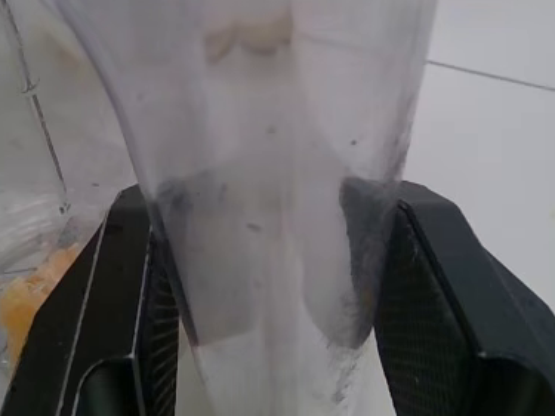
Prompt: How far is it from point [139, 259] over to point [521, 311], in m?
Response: 0.04 metres

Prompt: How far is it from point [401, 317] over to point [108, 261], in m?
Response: 0.04 metres

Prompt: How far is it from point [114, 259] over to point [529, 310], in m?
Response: 0.05 metres

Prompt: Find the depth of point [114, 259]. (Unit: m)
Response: 0.07 metres

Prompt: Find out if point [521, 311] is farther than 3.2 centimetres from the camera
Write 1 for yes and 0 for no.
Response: 1

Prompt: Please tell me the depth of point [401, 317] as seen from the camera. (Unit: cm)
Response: 8 centimetres

